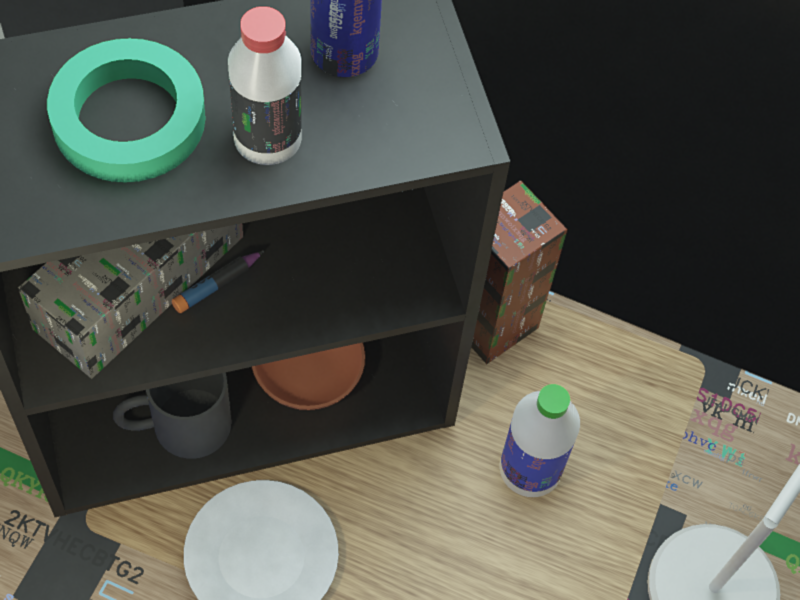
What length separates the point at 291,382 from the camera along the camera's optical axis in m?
1.552

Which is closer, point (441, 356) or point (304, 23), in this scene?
point (304, 23)

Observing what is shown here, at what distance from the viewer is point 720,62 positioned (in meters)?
1.707

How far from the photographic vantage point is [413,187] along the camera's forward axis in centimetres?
112.2

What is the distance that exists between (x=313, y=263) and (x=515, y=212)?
217 millimetres

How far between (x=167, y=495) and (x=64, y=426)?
0.129 meters

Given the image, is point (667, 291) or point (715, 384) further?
point (667, 291)

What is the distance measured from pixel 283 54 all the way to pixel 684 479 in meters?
0.730

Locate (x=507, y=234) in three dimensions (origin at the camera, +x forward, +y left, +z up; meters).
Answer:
(1.429, -0.103, 0.063)

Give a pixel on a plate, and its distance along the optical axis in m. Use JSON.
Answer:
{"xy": [261, 545], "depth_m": 1.478}

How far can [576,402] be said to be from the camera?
157.6 centimetres

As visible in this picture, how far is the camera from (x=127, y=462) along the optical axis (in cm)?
150.4

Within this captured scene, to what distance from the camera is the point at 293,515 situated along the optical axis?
1490 mm

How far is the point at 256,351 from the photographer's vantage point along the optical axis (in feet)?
4.281

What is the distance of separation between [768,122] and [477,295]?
0.616m

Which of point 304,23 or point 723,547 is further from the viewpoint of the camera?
point 723,547

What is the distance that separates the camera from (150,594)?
1.452 meters

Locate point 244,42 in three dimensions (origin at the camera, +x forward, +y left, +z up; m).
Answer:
(1.013, 0.106, 0.175)
